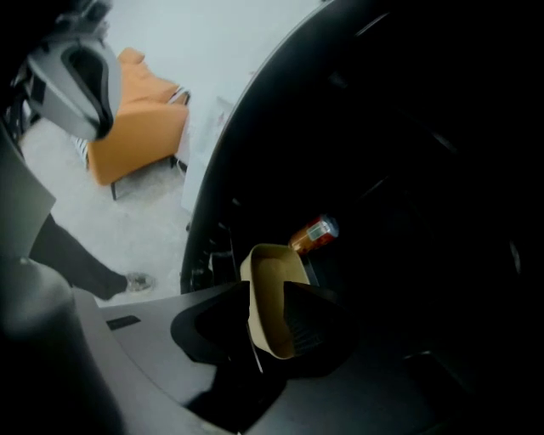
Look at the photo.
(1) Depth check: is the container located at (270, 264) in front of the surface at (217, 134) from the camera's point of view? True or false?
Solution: true
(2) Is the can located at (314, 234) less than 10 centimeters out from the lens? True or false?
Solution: false
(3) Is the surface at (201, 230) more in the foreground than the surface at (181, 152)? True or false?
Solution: true
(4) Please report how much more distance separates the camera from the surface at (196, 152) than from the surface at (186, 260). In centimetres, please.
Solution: 19.0
